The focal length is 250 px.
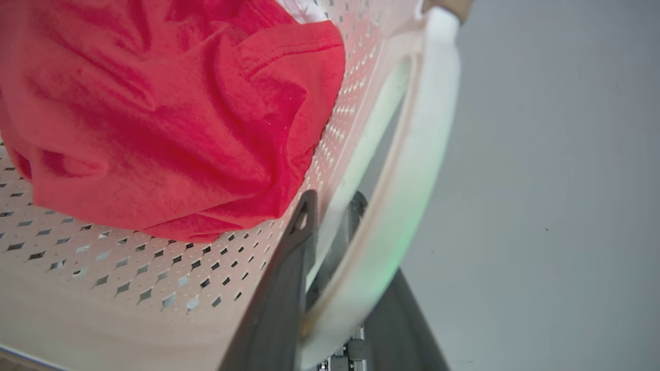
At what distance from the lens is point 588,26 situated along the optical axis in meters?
0.37
